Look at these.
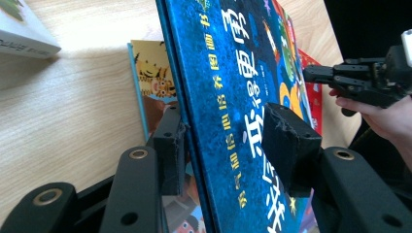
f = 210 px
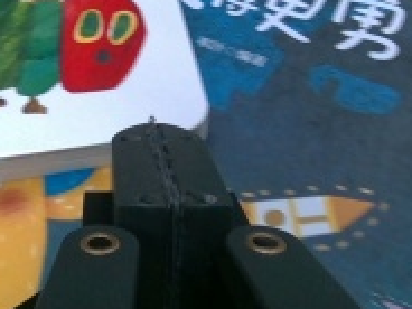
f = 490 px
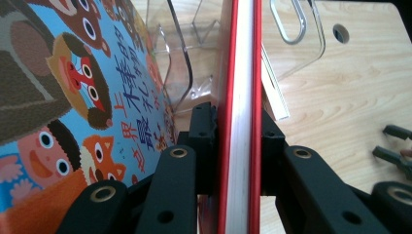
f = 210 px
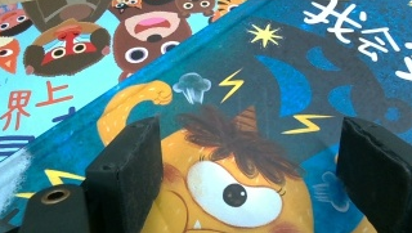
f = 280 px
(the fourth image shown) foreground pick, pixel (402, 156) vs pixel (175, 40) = pixel (402, 156)
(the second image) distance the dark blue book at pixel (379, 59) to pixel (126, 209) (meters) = 0.115
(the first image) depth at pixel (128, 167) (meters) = 0.065
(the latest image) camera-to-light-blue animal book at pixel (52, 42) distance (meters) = 0.158
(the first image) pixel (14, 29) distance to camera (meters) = 0.108
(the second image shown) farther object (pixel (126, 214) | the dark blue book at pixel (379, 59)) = dark blue book at pixel (379, 59)
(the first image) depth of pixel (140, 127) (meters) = 0.195
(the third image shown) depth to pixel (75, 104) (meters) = 0.083
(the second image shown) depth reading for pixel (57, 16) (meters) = 0.148
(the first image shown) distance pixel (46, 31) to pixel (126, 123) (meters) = 0.089
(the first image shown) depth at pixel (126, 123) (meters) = 0.188
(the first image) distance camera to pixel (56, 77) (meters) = 0.160
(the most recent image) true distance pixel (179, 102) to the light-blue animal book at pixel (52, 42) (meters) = 0.087
